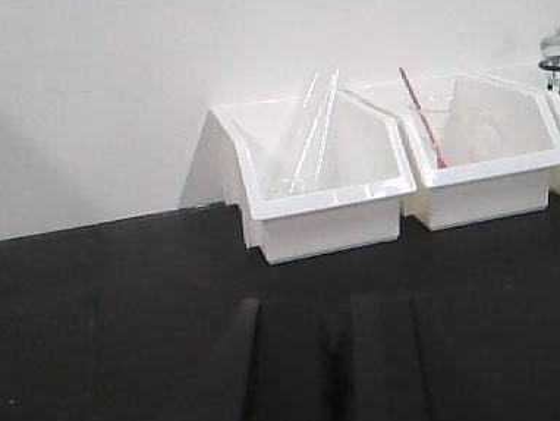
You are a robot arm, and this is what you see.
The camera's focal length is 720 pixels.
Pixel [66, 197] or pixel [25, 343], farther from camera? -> pixel [66, 197]
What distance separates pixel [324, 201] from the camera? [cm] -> 63.2
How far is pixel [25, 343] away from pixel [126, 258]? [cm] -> 15.5
